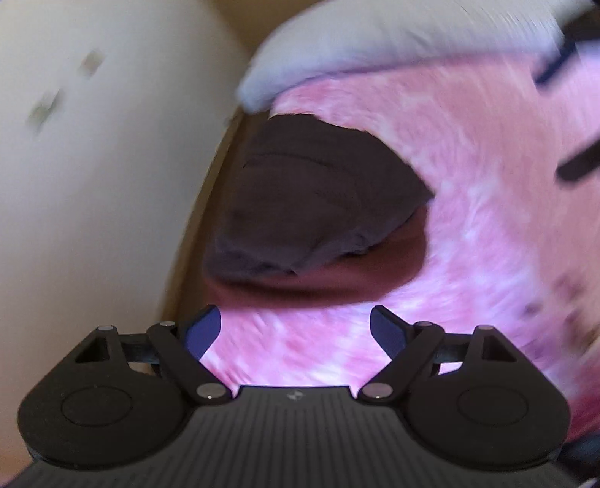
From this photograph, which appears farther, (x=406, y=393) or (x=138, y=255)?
(x=138, y=255)

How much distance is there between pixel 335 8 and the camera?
58.6 centimetres

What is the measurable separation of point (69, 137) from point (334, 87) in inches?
35.27

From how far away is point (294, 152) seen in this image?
48.2 centimetres

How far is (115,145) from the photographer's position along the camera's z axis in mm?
888

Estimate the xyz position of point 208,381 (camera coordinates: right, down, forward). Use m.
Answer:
(-0.023, 0.035, 0.064)

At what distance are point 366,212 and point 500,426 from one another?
1.126 feet

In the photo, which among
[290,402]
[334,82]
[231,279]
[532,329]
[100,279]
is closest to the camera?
[290,402]

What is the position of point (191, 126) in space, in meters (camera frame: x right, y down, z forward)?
(-0.526, -0.573, 1.235)

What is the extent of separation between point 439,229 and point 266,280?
0.242m

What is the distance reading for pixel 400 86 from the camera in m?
0.549

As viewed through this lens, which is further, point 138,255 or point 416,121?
point 138,255

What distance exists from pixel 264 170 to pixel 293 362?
12.22 inches

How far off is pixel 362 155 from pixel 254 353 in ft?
1.128

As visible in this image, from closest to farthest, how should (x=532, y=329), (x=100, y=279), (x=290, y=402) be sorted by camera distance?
1. (x=290, y=402)
2. (x=532, y=329)
3. (x=100, y=279)

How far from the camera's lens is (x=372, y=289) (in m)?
0.326

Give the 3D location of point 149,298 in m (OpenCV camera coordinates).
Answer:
(-0.663, 0.238, 1.115)

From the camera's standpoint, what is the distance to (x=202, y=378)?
0.065 meters

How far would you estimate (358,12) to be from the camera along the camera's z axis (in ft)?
1.767

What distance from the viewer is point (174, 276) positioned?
124.1 centimetres

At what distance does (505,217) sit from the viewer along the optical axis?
32.0cm

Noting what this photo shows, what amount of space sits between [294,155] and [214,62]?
1218mm

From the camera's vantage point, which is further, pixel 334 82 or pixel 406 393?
pixel 334 82
